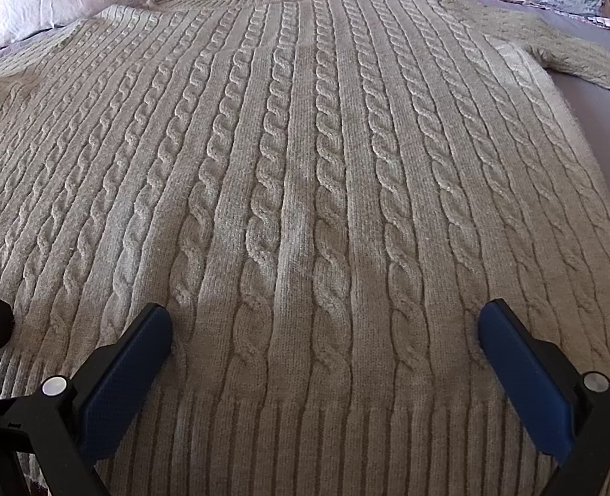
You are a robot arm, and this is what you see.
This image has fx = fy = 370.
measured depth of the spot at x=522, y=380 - 7.8 cm
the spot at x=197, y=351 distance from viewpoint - 11.2 cm
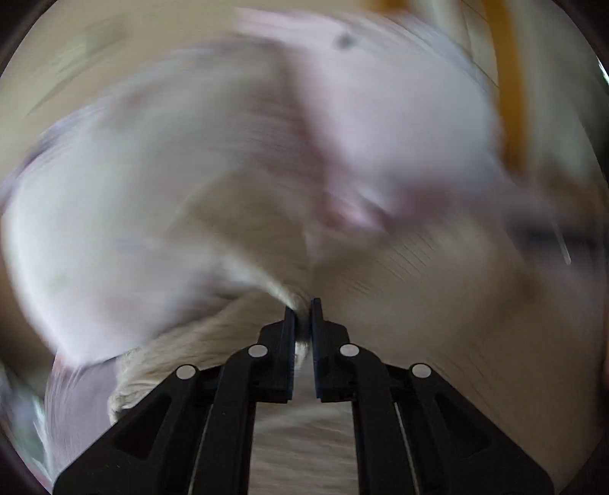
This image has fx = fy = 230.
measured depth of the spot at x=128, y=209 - 20.4 cm
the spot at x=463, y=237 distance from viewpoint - 24.5 cm
